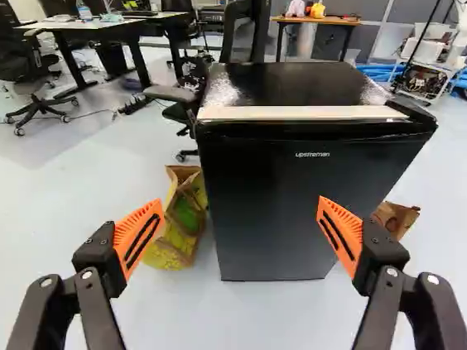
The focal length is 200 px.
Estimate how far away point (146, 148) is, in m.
1.606
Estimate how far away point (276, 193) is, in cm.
47.7
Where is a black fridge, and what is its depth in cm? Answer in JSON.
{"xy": [290, 134], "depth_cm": 37.6}
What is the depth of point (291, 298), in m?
0.837
